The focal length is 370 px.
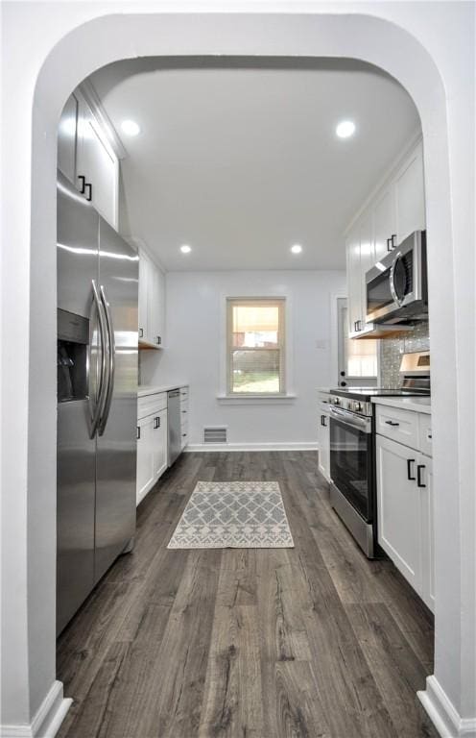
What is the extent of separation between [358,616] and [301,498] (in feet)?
5.14

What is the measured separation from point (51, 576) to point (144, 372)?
418 centimetres

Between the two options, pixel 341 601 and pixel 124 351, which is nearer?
pixel 341 601

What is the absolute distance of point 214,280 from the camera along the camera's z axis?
522 centimetres

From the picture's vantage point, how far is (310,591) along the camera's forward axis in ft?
5.85

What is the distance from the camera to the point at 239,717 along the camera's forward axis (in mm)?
1116

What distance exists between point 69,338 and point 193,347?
3791 millimetres

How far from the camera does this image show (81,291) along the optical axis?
4.97ft

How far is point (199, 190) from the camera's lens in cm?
295

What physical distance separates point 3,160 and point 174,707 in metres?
1.67

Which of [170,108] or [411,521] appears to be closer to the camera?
[411,521]

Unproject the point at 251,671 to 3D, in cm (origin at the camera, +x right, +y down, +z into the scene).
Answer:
(5, 105, 129)

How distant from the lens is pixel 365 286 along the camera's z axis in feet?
10.3

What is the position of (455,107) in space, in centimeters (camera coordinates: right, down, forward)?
(62, -75, 106)

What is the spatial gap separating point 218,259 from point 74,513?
3.84 metres

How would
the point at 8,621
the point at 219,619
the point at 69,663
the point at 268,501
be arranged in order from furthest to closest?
the point at 268,501
the point at 219,619
the point at 69,663
the point at 8,621

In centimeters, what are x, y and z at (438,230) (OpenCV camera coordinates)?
(61, -42, 113)

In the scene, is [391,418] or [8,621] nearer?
[8,621]

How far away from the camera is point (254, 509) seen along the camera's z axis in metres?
2.86

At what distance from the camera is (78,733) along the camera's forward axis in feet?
3.52

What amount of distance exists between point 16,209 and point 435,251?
1218 millimetres

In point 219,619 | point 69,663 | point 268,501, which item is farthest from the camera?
point 268,501

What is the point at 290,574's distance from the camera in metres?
1.94
